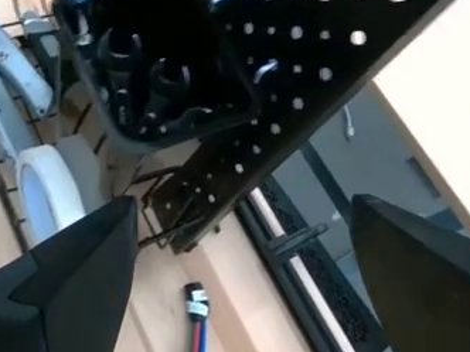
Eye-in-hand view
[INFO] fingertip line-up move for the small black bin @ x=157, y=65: left by 33mm; up by 2mm
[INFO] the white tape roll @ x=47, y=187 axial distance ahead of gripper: 175mm
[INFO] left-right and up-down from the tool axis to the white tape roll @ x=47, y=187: left by 111mm; down by 84mm
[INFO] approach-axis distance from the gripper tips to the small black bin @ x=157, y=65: 153mm
